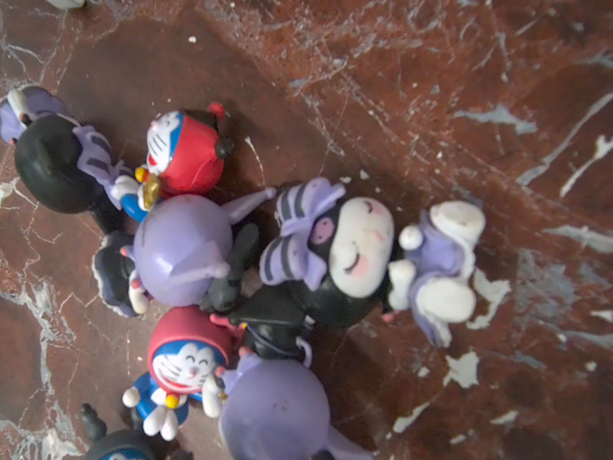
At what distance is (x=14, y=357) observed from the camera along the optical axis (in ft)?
0.524

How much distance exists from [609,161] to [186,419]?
15.9 centimetres

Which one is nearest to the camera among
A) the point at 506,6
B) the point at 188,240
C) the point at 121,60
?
the point at 188,240

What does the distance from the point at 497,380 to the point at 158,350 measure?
105mm

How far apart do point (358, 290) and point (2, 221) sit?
18.5 centimetres

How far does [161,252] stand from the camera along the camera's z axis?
10.6cm

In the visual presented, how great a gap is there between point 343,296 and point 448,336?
1.14 inches

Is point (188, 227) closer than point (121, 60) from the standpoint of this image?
Yes

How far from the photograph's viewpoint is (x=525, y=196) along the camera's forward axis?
4.80 inches

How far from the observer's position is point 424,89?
13.1cm

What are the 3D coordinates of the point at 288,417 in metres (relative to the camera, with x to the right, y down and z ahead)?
(-0.005, 0.049, 0.099)

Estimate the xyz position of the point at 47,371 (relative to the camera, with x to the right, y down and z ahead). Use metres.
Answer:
(-0.124, 0.063, 0.155)

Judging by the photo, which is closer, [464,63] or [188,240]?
[188,240]

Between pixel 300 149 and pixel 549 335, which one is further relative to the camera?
pixel 300 149

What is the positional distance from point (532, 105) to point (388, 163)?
0.137 feet

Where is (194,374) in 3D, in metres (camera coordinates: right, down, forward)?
(-0.037, 0.045, 0.114)

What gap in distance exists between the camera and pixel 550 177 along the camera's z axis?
0.398 ft

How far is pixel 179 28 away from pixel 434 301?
0.140 metres

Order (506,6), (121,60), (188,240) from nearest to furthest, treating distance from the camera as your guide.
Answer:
(188,240) < (506,6) < (121,60)

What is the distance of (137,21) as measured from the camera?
15.8 cm

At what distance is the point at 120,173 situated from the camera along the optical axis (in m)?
0.138

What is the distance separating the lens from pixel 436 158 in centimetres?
12.8

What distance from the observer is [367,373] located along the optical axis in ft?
0.414
